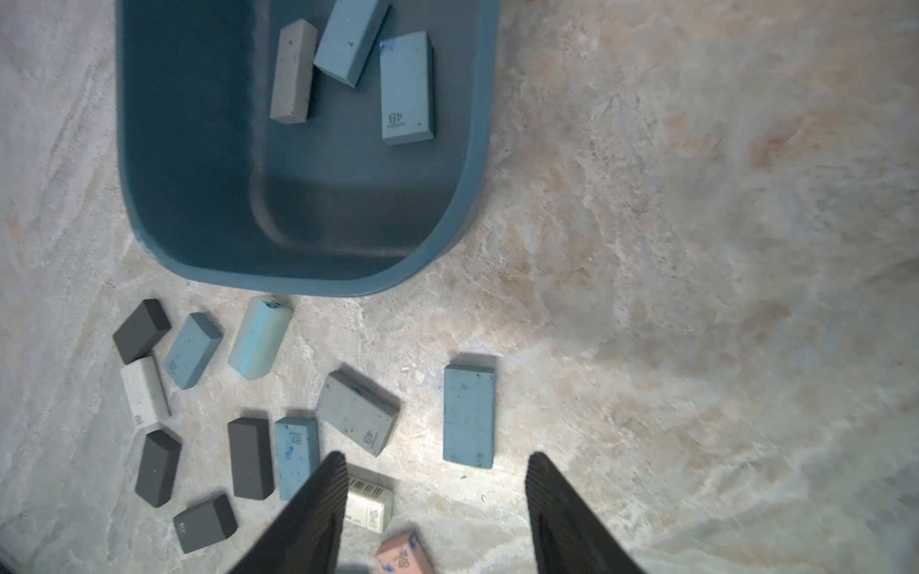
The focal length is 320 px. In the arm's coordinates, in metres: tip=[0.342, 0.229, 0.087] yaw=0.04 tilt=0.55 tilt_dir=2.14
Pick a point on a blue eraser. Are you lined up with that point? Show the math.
Blue eraser: pixel (470, 414)
Where the gripper would land: (480, 398)
Offset right in the image ~ -0.004 m
Offset up in the image ~ -0.008 m
Image right, in the arm's axes = (cos(yaw), sin(yaw)) = (cos(0.04), sin(0.04)) = (0.999, 0.040)
Image up, in the arm's axes = (-sin(yaw), cos(yaw)) = (-0.040, 0.999)
Move = offset right * image right + offset up * image up = -0.004 * (0.999, 0.040) + (-0.008) * (-0.040, 0.999) = (-0.004, -0.008) m
Target = tip + move = (0.342, 0.229) + (-0.004, -0.008) = (0.338, 0.221) m
Length of the move = sqrt((-0.004)**2 + (-0.008)**2) = 0.009 m
Lined up (within 0.02 m)? 0.009 < 0.02, so yes
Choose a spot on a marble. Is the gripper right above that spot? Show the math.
Marble: pixel (647, 297)
Where the gripper would land: (480, 398)
Offset right in the image ~ 0.074 m
Offset up in the image ~ 0.047 m
Image right, in the arm's axes = (cos(yaw), sin(yaw)) = (cos(0.04), sin(0.04)) = (0.999, 0.040)
Image up, in the arm's axes = (-sin(yaw), cos(yaw)) = (-0.040, 0.999)
Move = offset right * image right + offset up * image up = 0.074 * (0.999, 0.040) + 0.047 * (-0.040, 0.999) = (0.072, 0.050) m
Target = tip + move = (0.342, 0.229) + (0.072, 0.050) = (0.414, 0.279) m
Length of the move = sqrt(0.072**2 + 0.050**2) = 0.088 m
Lined up (within 0.02 m)? 0.088 >= 0.02, so no
